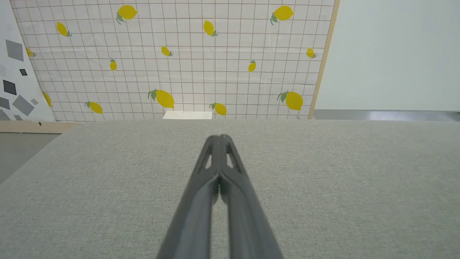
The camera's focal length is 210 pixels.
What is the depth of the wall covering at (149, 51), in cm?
89.3
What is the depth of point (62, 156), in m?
0.357
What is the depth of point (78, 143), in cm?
39.5
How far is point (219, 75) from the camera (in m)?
0.900
